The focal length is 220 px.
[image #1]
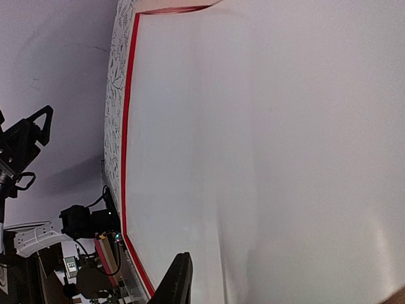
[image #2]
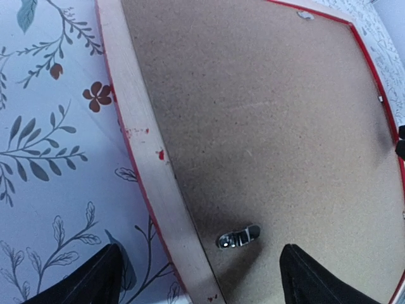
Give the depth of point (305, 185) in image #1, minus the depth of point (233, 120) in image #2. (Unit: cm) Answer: -2.3
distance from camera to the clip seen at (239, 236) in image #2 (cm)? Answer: 10.7
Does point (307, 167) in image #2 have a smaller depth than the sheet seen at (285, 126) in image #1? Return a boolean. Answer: false
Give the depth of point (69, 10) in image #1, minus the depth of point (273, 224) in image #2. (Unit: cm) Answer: 26.6
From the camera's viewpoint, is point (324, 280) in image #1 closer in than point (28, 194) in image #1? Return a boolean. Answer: true
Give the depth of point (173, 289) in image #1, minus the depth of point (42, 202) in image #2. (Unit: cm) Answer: -2.2
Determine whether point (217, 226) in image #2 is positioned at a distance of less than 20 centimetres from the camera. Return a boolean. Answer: true
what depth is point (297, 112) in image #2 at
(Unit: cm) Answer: 13.6
